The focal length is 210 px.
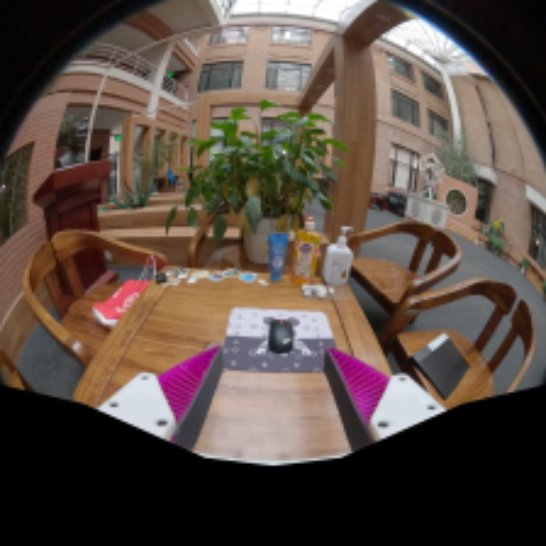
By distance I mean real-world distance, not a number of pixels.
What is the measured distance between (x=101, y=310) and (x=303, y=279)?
782 millimetres

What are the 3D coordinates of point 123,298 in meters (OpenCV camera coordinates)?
(-0.645, 0.113, 0.743)

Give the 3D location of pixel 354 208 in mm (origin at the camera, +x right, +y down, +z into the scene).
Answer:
(691, -544, 1666)

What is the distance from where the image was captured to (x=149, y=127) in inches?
164.91

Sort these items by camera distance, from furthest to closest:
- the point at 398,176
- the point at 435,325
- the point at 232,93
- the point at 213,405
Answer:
the point at 398,176, the point at 232,93, the point at 435,325, the point at 213,405

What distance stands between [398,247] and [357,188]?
2.19 metres

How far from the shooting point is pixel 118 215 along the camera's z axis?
2.01 m

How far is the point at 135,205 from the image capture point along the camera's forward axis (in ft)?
8.20

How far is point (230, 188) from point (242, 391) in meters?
0.92

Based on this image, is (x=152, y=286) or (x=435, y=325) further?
(x=435, y=325)

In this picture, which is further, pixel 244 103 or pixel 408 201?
pixel 408 201

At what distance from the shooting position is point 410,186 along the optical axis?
20.586 feet

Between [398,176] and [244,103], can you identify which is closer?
[244,103]

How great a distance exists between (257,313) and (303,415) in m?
0.30

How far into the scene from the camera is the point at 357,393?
0.10m

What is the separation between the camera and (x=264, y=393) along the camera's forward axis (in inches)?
13.72

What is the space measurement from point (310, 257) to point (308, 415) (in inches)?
18.57

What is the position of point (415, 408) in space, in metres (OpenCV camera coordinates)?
(0.065, 0.062, 0.064)

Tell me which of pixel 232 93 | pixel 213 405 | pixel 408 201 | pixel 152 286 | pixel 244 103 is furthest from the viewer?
pixel 408 201

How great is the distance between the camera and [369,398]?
0.281 feet

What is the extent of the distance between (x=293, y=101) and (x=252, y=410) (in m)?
5.24

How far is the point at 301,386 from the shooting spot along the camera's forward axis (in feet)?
1.21

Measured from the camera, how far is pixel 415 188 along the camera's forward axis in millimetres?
6271
